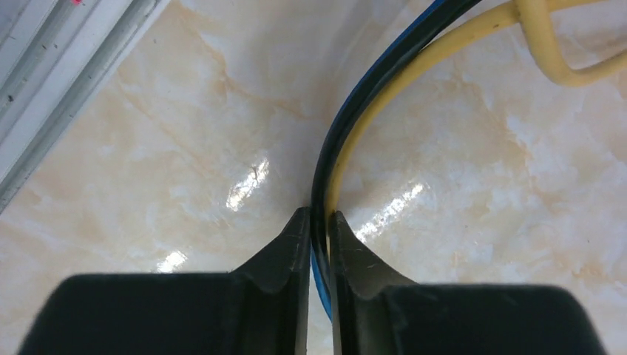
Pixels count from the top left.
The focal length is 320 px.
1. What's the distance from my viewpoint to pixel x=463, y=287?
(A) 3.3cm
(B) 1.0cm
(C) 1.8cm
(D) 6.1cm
A
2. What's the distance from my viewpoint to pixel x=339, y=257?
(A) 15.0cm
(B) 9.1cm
B
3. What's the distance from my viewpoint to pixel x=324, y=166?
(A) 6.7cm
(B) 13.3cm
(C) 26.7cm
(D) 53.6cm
B
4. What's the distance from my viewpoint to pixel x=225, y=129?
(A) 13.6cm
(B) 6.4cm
A
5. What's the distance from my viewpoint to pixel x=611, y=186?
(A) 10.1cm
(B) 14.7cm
B
